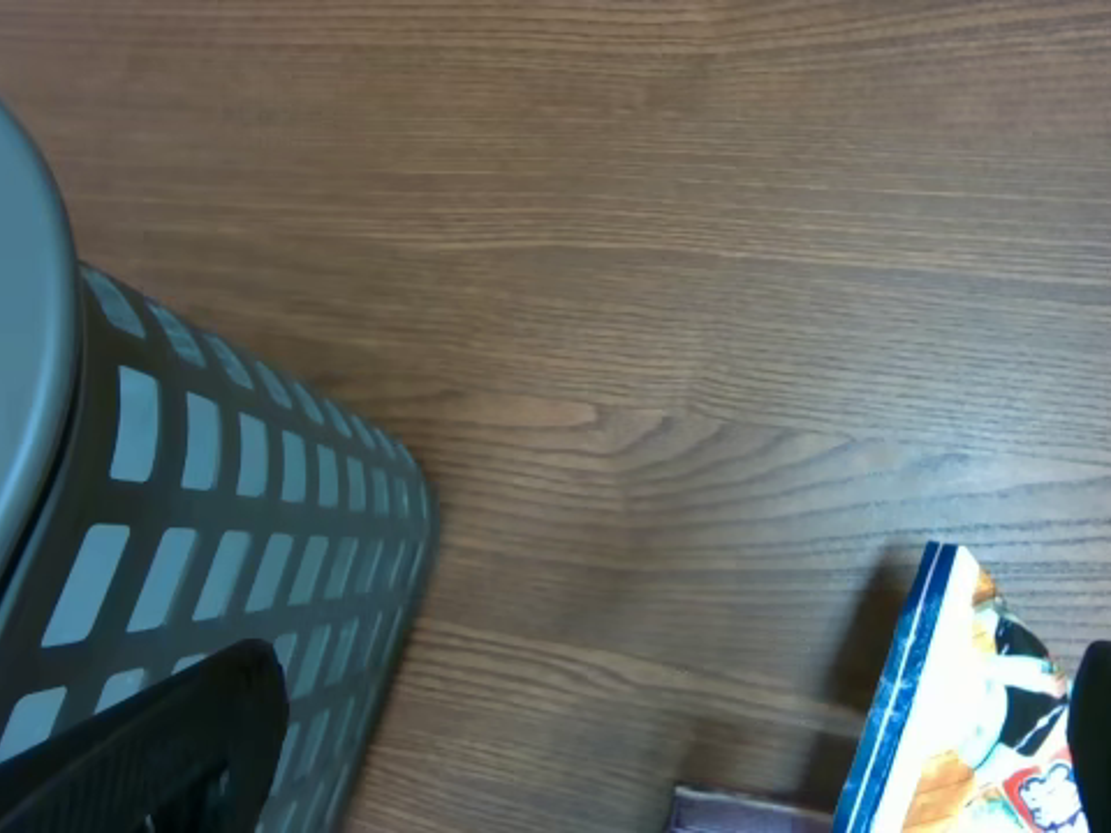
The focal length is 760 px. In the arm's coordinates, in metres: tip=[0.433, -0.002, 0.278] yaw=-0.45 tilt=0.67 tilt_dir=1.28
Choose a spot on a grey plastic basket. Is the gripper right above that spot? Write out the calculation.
Grey plastic basket: pixel (177, 510)
Where the gripper would land: (733, 604)
Offset right in the picture ~ -0.129 m
Offset up in the picture ~ 0.029 m
Picture right, in the arm's axes = (cos(yaw), sin(yaw)) = (cos(-0.45), sin(-0.45)) = (0.900, -0.435)
Picture up, in the arm's axes = (-sin(yaw), cos(yaw)) = (0.435, 0.900)
Move = offset right * picture right + offset up * picture up = -0.129 * (0.900, -0.435) + 0.029 * (0.435, 0.900) = (-0.103, 0.082) m
New position = tip + move = (0.433, -0.002) + (-0.103, 0.082) = (0.330, 0.080) m
Distance to move = sqrt((-0.103)**2 + 0.082**2) = 0.132 m
Lined up (within 0.02 m)? 0.132 >= 0.02, so no
